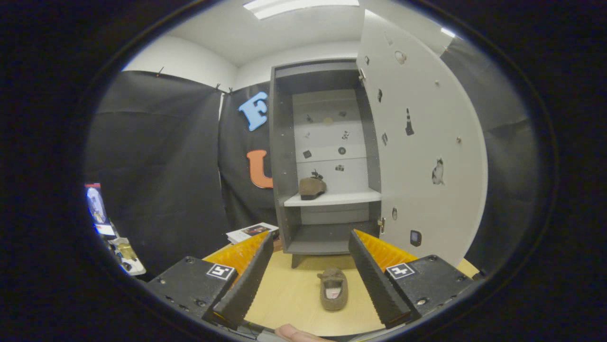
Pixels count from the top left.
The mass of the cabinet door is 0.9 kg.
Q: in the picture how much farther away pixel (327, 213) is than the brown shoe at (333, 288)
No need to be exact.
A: Approximately 401mm.
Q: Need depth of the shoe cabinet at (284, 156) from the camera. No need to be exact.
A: Approximately 596mm.
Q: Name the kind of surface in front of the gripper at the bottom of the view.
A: A light wood tabletop.
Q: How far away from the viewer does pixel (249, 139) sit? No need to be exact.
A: Approximately 1132mm.
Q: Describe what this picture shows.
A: An open gripper faces a brown shoe on a light wood surface in front of an open grey cabinet with a similar brown item on its shelf, with black curtains and large letters behind.
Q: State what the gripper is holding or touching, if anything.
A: The gripper is open and isn't holding anything.
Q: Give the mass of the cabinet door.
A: 0.9 kg
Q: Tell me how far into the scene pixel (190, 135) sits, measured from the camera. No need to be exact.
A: Approximately 910mm.
